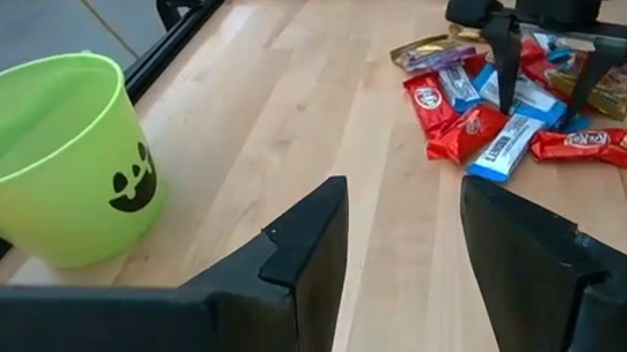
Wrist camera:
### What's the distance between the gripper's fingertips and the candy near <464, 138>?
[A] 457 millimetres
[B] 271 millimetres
[B] 271 millimetres

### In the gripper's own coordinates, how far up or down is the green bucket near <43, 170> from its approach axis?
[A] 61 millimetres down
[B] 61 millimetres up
[A] 61 millimetres down

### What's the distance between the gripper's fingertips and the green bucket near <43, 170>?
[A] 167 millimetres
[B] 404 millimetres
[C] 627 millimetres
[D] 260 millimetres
[D] 260 millimetres

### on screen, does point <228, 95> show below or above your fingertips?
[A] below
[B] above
[B] above

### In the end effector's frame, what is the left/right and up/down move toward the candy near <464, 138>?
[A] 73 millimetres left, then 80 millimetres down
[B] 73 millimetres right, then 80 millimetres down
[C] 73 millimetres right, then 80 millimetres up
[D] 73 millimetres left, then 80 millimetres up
[B] 73 millimetres right, then 80 millimetres down

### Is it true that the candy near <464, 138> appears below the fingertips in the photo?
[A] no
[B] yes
[A] no

